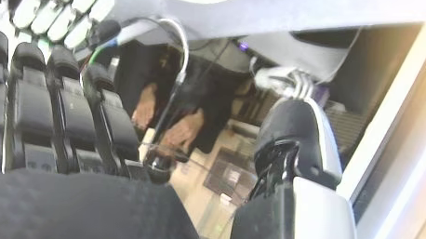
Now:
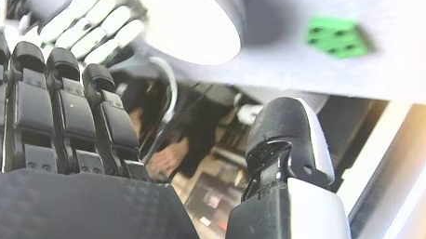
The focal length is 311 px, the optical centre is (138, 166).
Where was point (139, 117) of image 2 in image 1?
[153, 93]
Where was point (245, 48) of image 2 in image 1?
out of view
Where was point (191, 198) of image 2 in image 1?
[210, 175]
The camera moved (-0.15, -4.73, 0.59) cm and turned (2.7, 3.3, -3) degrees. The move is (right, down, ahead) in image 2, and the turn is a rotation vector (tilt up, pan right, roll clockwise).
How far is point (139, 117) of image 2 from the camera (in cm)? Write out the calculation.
Match in image 1: (153, 93)
Lens distortion: small
Without the rotation = (153, 93) rotated by (-2.7, -3.3, 3) degrees = (138, 109)
Disparity in y = 109 − 117 = -8 px, too small to triangulate
Depth by eye ≈ 148.6 cm
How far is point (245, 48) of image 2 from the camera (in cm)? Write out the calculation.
Match in image 1: out of view, so can't triangulate
Depth by eye ≈ 37.7 cm
